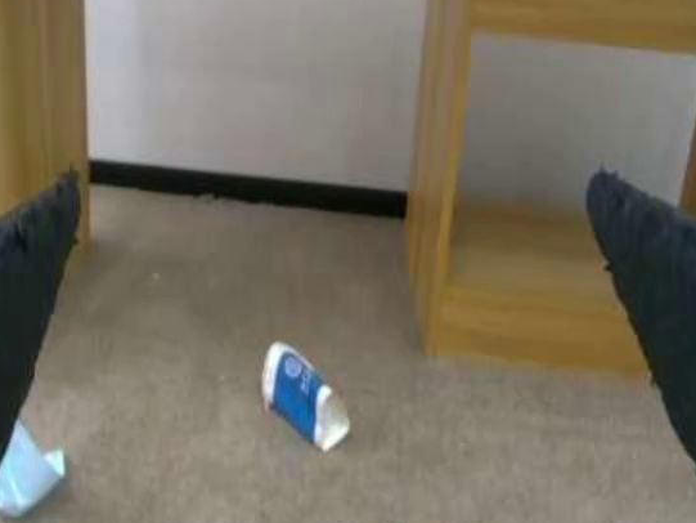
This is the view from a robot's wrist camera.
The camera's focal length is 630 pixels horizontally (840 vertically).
What's the range from the camera to the spot at pixel (x=85, y=445) in centimeters? No need to be exact. Spell it out.
seventy-five centimetres
What's the distance to the spot at pixel (x=166, y=93) from the camera position in centimeters? No need to be exact. Spell it out.
one hundred thirty-seven centimetres
Tell me the distance between the camera and the spot at pixel (x=282, y=65). In centimeters, please. No need to be exact. Spell it out.
one hundred thirty-six centimetres
How far from the camera would you say the spot at pixel (x=466, y=264) is in centimeters? No need to be exact. Spell it out.
one hundred seven centimetres
What distance is the spot at pixel (x=189, y=418) from the camera at in centimeters? No need to be exact. Spell it out.
eighty-one centimetres
